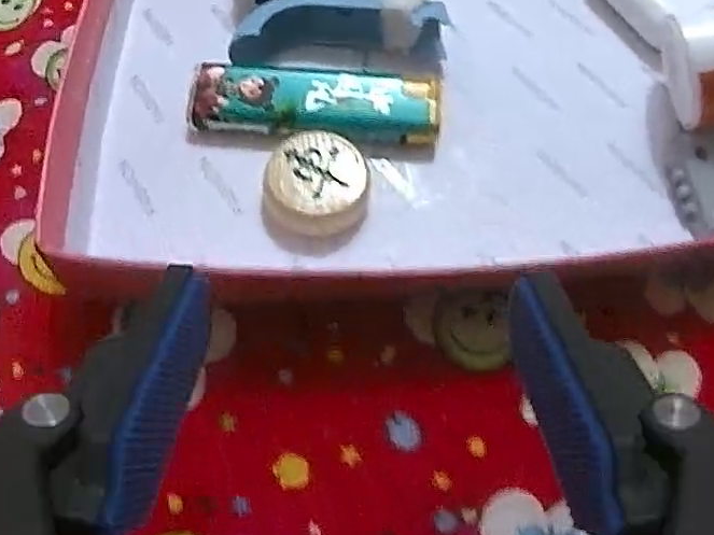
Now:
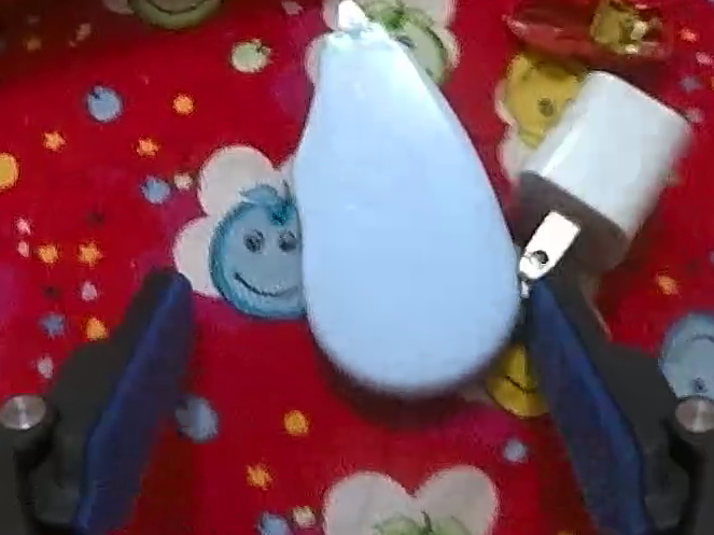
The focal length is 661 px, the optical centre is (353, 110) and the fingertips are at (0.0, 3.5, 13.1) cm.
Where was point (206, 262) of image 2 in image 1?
out of view
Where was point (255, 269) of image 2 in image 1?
out of view
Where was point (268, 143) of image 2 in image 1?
[543, 491]
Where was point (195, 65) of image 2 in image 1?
[490, 410]
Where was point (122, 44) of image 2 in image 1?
[423, 376]
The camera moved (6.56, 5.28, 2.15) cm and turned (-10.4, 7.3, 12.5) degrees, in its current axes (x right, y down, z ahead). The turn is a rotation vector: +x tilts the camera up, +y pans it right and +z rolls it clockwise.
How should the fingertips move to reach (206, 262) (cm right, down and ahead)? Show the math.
In image 1: out of view, so can't triangulate
Depth by eye ≈ 13.2 cm
Right of the camera = (x - centre x) · depth / focal length = (206 - 353) · 13.2 / 661 = -2.9 cm
Down from the camera = (y - centre y) · depth / focal length = (262 - 110) · 13.2 / 661 = 3.0 cm
Offset = (right, down, depth) - fingertips = (-2.9, 3.0, 13.2) - (0.0, 3.5, 13.1) = (-2.9, -0.5, 0.1) cm
Between the fingers? maybe
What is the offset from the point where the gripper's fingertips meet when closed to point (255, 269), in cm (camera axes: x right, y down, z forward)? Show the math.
In image 1: out of view, so can't triangulate
Depth by eye ≈ 13.1 cm
Right of the camera = (x - centre x) · depth / focal length = (255 - 353) · 13.1 / 661 = -1.9 cm
Down from the camera = (y - centre y) · depth / focal length = (269 - 110) · 13.1 / 661 = 3.2 cm
Offset = (right, down, depth) - fingertips = (-1.9, 3.2, 13.1) - (0.0, 3.5, 13.1) = (-1.9, -0.3, 0.0) cm
Between the fingers? yes
